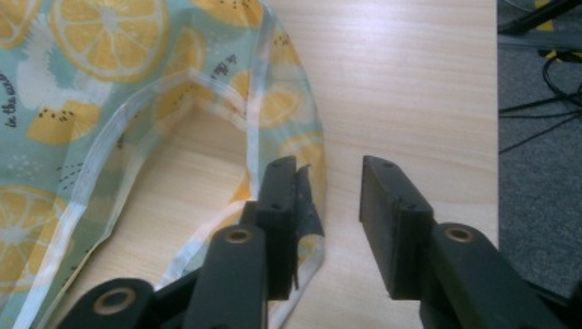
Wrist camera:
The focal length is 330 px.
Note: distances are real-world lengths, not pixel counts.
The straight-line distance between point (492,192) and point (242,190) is 13.6 cm.
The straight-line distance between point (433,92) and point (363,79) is 4.6 cm.
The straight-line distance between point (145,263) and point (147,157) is 7.2 cm.
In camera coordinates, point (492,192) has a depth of 16.8 cm.
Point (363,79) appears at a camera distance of 22.4 cm.
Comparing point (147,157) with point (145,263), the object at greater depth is point (147,157).
